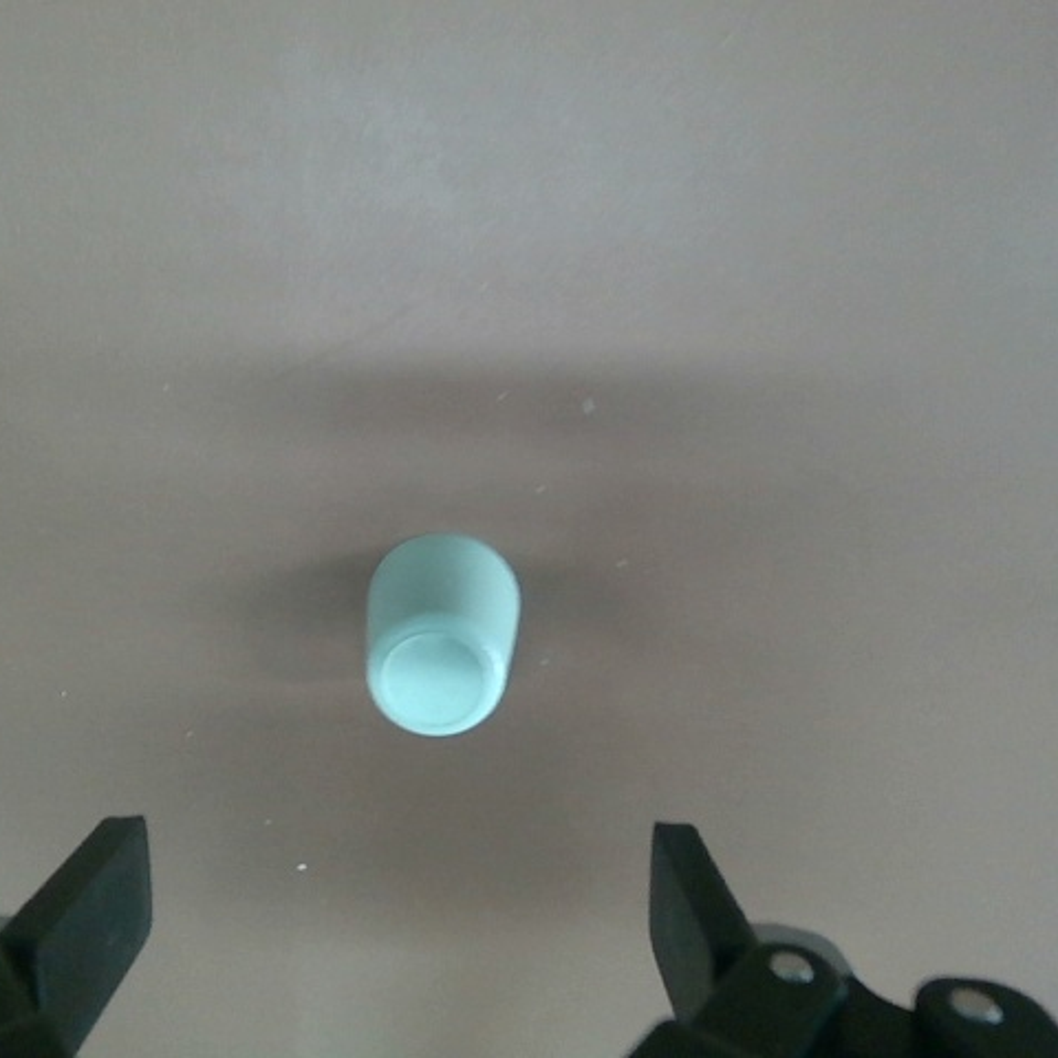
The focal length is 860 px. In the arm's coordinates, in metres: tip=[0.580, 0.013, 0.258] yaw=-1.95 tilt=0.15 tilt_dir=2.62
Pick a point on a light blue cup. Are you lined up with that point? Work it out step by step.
Light blue cup: pixel (444, 596)
Going straight down, the gripper lands at: (449, 513)
Offset right in the image ≈ -0.001 m
Offset up in the image ≈ -0.022 m
Image right, in the arm's axes = (cos(yaw), sin(yaw)) = (cos(-1.95), sin(-1.95)) = (-0.370, -0.929)
Image up, in the arm's axes = (-sin(yaw), cos(yaw)) = (0.929, -0.370)
Move = offset right * image right + offset up * image up = -0.001 * (-0.370, -0.929) + (-0.022) * (0.929, -0.370) = (-0.020, 0.009) m
New position = tip + move = (0.580, 0.013) + (-0.020, 0.009) = (0.560, 0.022) m
Length of the move = sqrt((-0.020)^2 + 0.009^2) = 0.022 m
Lined up (within 0.02 m)? 0.022 >= 0.02, so no
